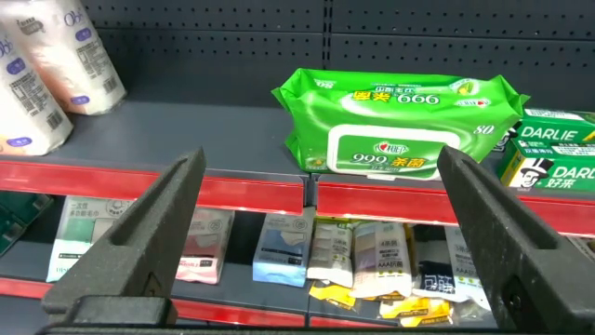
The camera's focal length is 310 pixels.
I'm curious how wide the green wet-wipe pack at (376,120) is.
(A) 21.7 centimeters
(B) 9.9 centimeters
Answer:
(B) 9.9 centimeters
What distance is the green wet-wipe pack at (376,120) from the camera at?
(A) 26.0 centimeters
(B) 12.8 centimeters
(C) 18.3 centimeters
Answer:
(A) 26.0 centimeters
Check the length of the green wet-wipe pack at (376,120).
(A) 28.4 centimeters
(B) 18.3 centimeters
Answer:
(B) 18.3 centimeters
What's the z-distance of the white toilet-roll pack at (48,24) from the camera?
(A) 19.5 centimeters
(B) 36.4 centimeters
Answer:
(B) 36.4 centimeters
